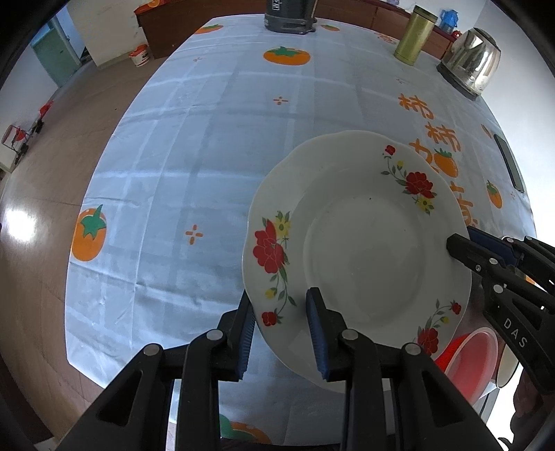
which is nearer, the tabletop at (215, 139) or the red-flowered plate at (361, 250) red-flowered plate
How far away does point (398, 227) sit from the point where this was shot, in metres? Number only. 0.144
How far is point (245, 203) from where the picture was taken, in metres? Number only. 0.221
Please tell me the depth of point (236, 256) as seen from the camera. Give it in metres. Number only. 0.207
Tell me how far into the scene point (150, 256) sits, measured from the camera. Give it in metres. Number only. 0.206
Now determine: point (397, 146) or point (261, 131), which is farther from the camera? point (261, 131)
